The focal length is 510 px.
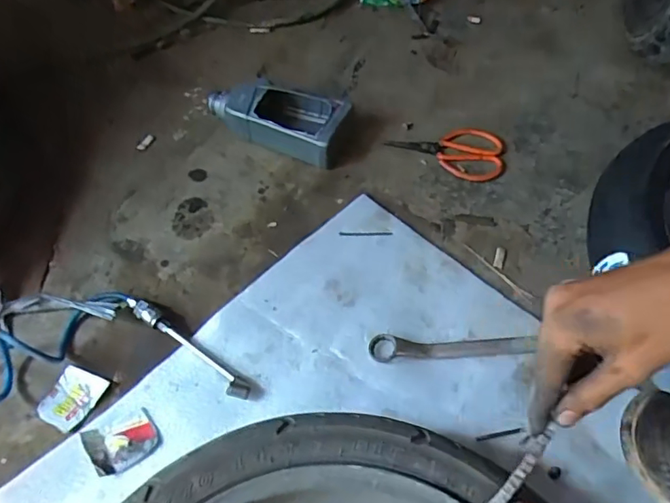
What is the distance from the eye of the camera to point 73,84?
0.85 metres

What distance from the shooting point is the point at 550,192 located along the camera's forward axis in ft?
2.44

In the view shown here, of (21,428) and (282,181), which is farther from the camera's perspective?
(282,181)

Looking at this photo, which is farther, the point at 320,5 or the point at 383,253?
the point at 320,5

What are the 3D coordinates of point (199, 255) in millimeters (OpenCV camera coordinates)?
(-183, 6, 690)

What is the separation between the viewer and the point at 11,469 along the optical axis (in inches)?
21.24

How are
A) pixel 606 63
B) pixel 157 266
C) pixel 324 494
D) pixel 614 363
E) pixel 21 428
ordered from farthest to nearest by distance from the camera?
pixel 606 63, pixel 157 266, pixel 21 428, pixel 324 494, pixel 614 363

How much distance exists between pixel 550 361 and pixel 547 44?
2.581ft

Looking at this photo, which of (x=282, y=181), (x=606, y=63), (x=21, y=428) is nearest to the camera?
(x=21, y=428)

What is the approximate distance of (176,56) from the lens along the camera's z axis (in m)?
0.91

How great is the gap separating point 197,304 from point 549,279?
45.4 cm

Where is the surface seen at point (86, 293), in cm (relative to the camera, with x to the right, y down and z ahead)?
(-31.6, 5.3, 65.2)

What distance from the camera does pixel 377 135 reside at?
31.56 inches

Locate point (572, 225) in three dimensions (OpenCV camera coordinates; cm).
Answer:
(33.0, -3.6, 71.2)

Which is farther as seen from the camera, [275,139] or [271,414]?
[275,139]

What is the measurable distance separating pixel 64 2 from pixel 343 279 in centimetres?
84.6

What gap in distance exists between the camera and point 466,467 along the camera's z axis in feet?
1.41

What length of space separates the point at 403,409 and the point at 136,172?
512 millimetres

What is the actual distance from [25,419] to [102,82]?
1.861 feet

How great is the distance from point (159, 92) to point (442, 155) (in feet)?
1.60

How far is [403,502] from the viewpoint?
1.404 ft

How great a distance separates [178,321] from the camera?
63.4 cm

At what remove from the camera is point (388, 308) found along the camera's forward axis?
64.9 cm
